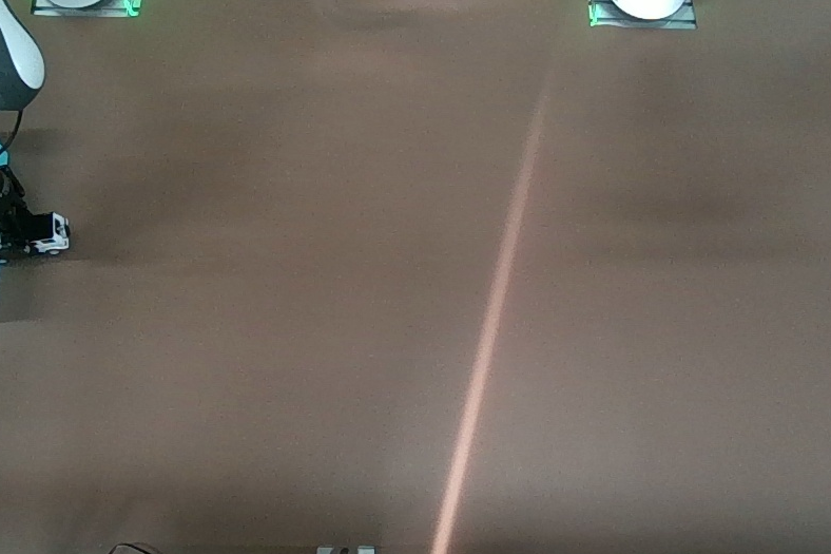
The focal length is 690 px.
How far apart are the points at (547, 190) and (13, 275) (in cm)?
87.4
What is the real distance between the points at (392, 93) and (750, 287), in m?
0.660
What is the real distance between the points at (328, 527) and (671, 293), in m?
0.634
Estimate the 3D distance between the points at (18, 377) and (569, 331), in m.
0.845
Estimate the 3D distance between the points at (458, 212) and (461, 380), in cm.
27.2
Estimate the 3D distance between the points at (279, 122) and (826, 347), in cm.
93.9
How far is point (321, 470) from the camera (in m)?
0.998
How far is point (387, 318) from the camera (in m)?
1.070
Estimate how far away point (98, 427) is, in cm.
101.5
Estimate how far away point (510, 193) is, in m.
1.139
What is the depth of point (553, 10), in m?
1.250
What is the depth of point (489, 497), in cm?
99.0
